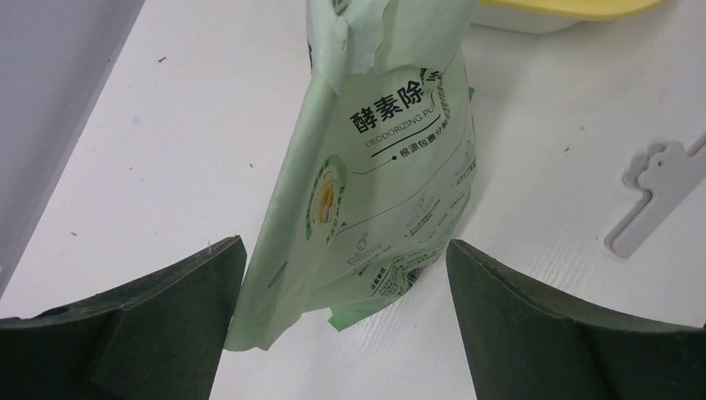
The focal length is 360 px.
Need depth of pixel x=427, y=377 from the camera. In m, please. Roughly 0.341m from the viewpoint.
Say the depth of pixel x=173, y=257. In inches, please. It's roughly 16.8in from the lens.
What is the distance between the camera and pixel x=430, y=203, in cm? The camera is 22.9cm from pixel x=430, y=203.
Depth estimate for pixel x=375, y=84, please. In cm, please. Pixel x=375, y=84 sits about 16.2cm away.
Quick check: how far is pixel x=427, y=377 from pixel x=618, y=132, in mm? Best guess: 283mm.
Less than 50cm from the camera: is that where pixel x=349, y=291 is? Yes
